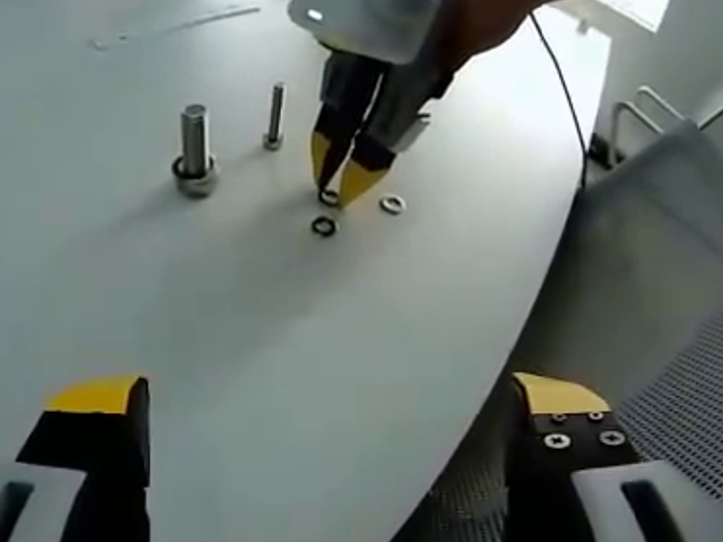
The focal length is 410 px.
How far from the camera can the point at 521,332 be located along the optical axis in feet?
0.928

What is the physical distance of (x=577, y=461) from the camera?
7.6cm

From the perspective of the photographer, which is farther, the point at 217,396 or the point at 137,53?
the point at 137,53

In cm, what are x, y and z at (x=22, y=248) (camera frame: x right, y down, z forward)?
(-22.8, -0.5, 21.1)

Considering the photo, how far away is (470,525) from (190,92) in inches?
17.28

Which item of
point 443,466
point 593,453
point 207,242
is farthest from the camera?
point 207,242

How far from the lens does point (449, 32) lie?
21.3cm

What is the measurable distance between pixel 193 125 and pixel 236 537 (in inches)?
9.59

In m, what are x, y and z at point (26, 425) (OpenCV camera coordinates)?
(-0.167, 0.090, 0.151)

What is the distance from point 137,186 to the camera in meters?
0.274

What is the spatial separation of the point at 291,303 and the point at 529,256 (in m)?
0.202

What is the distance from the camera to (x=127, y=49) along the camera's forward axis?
0.414 metres

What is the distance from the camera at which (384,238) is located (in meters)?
0.301

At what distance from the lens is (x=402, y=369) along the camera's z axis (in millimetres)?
238

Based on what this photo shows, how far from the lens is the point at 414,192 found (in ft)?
1.131

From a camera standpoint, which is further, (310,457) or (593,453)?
(310,457)

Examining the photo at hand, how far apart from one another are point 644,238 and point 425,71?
0.253 metres

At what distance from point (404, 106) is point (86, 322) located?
232 millimetres

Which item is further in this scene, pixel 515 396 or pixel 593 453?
pixel 515 396

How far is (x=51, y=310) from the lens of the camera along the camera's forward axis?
7.68 inches

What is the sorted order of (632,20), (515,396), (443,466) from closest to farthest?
(515,396), (443,466), (632,20)

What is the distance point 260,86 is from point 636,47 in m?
2.378

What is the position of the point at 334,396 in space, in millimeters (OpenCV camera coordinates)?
(-13, 69, 217)
